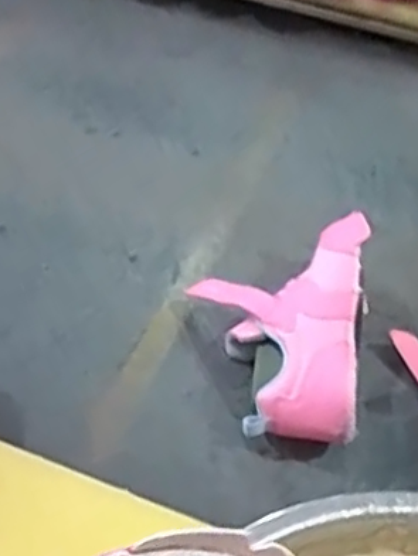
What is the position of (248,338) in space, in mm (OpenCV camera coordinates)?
(31, 51, 656)

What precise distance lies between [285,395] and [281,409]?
1.1cm

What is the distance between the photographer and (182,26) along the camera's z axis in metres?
1.079

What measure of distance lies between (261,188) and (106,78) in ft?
0.841

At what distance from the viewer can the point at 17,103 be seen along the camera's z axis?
3.014 ft

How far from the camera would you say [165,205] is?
0.817 metres

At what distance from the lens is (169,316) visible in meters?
0.714

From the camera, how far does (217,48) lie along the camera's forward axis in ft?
3.433

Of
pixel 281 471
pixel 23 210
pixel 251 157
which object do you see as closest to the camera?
pixel 281 471

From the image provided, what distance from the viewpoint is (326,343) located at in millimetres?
620

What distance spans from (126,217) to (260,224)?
13.3 centimetres

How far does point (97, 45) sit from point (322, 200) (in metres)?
0.372

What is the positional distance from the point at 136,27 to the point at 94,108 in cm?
19.4

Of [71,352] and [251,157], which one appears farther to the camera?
[251,157]

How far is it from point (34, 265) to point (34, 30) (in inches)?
16.86

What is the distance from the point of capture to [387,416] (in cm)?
66.2

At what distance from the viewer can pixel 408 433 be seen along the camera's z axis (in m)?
0.659

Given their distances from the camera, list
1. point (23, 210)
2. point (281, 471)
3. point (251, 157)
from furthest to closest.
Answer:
point (251, 157), point (23, 210), point (281, 471)

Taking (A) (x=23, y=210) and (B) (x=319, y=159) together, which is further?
(B) (x=319, y=159)

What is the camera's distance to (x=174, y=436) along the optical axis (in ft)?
2.034

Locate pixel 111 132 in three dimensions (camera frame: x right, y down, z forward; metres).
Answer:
(-0.110, -0.159, 0.900)

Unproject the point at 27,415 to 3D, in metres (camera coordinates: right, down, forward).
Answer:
(-0.147, 0.111, 0.627)
